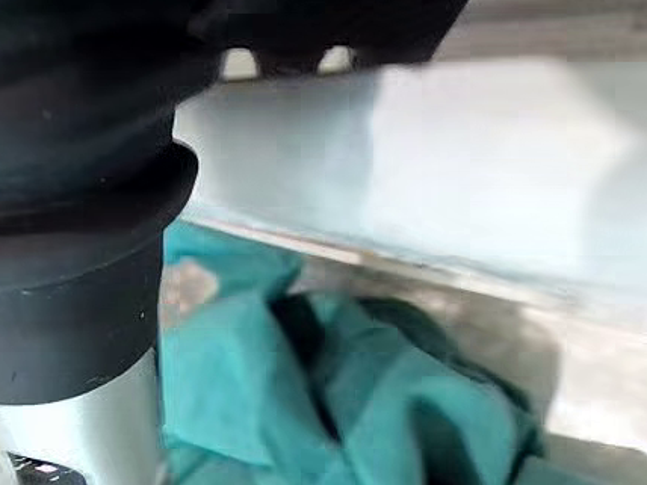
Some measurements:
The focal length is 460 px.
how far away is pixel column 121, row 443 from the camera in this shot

Approximately 6.7 centimetres.

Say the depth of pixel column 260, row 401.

Approximately 13.1 centimetres.

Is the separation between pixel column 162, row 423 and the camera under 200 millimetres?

Yes.

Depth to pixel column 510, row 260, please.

Approximately 10.3 centimetres.

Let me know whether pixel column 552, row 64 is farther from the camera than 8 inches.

No.

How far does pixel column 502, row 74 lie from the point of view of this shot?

Approximately 8.9 centimetres.

